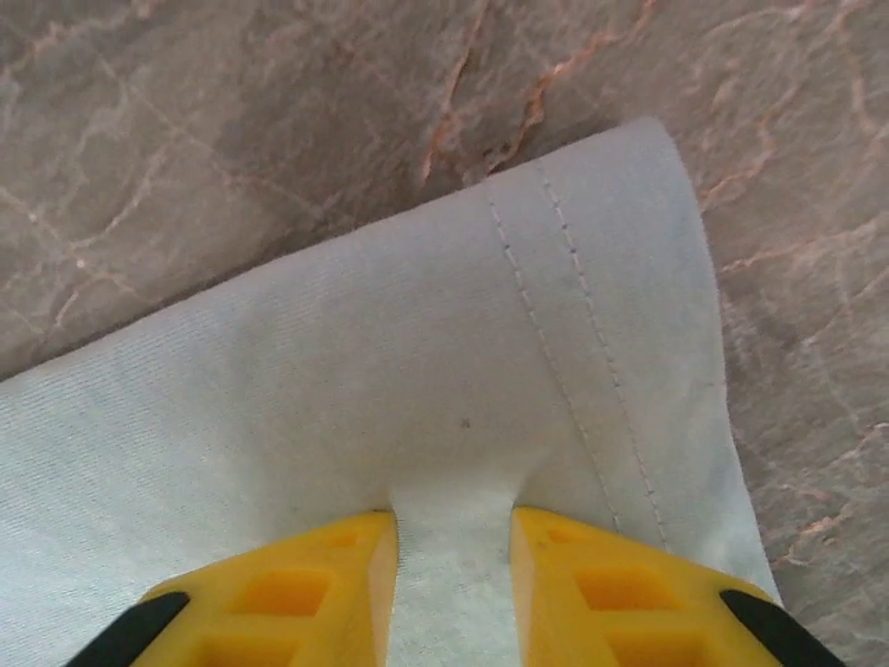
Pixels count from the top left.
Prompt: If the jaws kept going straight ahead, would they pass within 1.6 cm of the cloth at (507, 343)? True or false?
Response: False.

